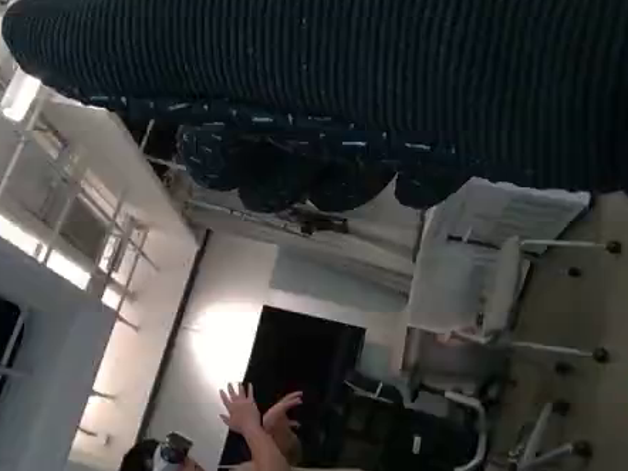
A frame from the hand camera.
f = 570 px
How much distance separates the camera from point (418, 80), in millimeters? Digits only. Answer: 74
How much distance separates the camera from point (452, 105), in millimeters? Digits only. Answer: 74
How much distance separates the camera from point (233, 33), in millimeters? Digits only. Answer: 79
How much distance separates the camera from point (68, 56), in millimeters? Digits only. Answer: 85
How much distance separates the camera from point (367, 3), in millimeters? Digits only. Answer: 73
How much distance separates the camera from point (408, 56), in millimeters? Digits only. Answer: 73
